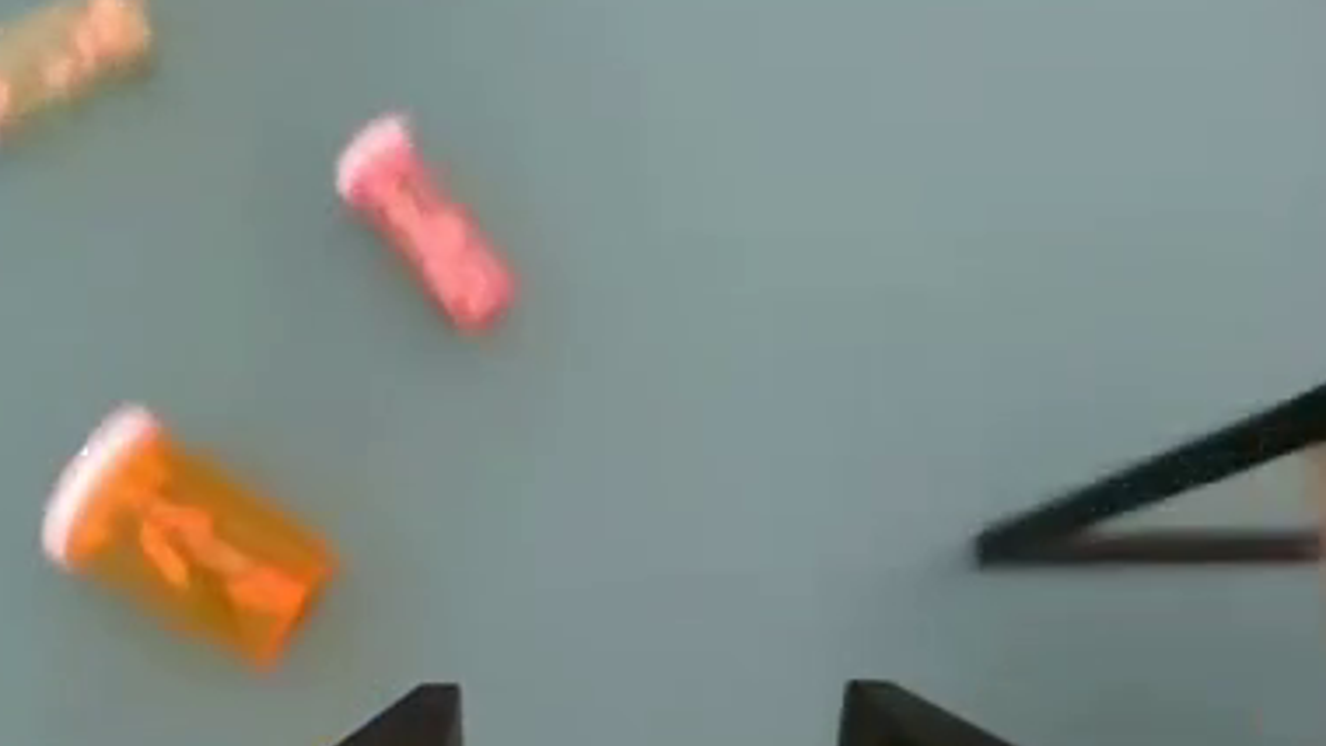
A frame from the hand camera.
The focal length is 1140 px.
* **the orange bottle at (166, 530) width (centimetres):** 4.1
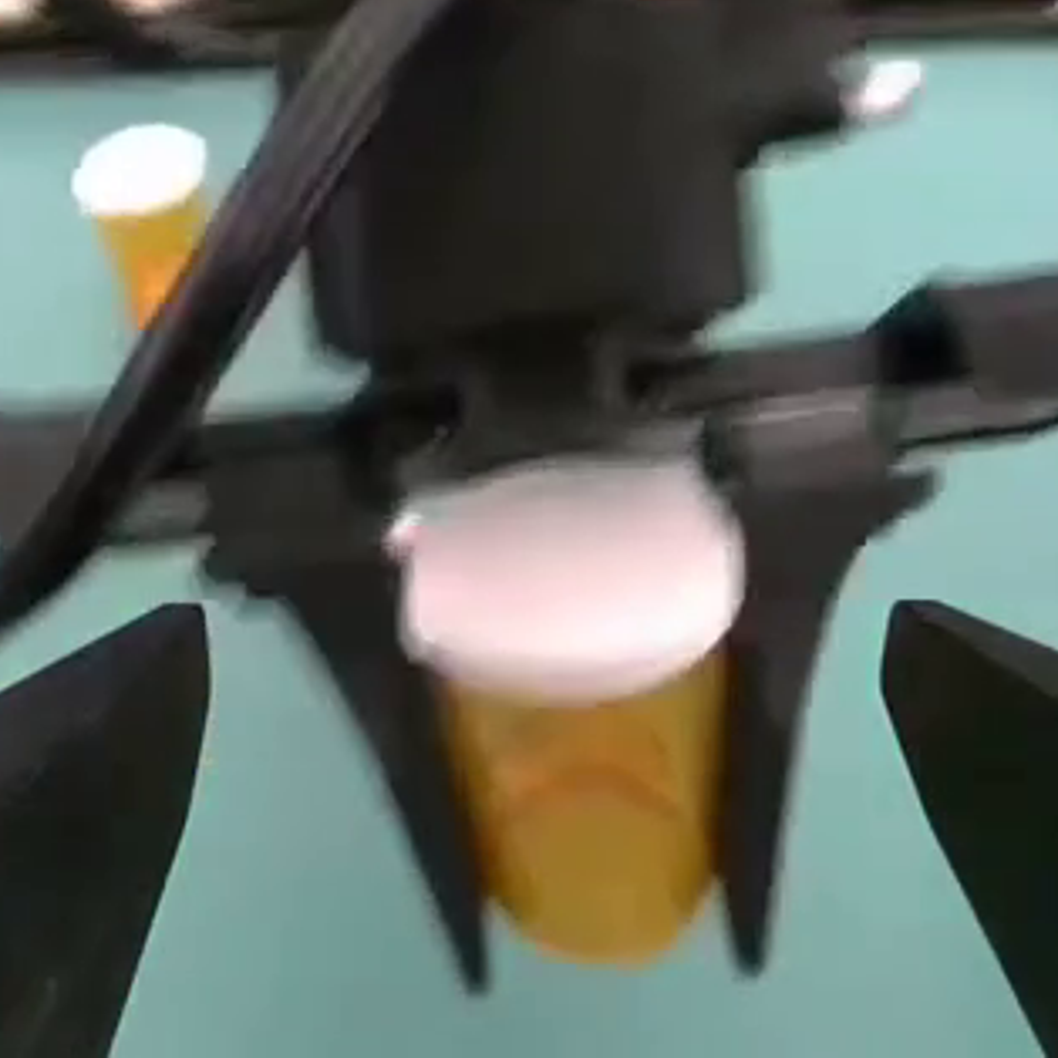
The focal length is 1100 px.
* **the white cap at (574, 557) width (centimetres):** 4.2
